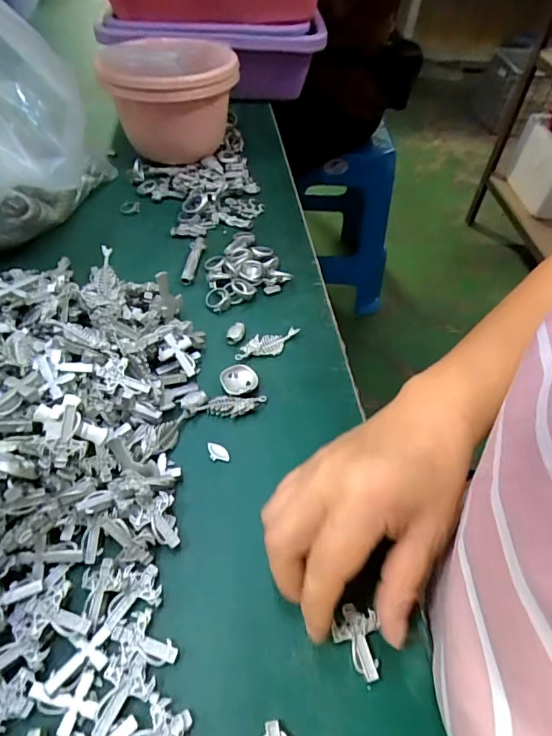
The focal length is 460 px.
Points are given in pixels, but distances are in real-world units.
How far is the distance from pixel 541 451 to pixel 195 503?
0.197 m

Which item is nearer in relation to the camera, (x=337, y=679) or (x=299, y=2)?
(x=337, y=679)

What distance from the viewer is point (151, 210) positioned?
491mm

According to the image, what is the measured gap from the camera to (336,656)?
0.784 feet

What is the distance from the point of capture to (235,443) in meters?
0.317

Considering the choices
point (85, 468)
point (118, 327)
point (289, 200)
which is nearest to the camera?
point (85, 468)

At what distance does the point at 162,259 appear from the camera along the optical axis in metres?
0.450

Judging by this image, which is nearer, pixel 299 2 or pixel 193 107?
pixel 193 107

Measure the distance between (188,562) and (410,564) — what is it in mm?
124

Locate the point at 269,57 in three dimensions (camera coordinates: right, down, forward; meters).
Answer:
(-0.008, -0.399, 0.594)

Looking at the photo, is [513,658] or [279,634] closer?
[513,658]

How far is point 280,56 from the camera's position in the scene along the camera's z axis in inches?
23.31

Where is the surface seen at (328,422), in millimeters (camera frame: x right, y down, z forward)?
(38, 40, 334)

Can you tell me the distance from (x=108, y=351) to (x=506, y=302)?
0.897ft

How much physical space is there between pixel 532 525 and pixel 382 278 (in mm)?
1247

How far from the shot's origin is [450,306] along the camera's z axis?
4.633 ft

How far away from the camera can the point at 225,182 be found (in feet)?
1.671

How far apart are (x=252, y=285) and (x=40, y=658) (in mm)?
297

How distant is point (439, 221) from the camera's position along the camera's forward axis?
1.605m

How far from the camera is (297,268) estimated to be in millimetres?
438

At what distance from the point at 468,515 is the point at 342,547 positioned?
0.058 metres

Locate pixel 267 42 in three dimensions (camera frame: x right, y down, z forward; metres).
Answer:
(-0.010, -0.404, 0.574)

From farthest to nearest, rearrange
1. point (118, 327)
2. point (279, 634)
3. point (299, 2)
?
1. point (299, 2)
2. point (118, 327)
3. point (279, 634)
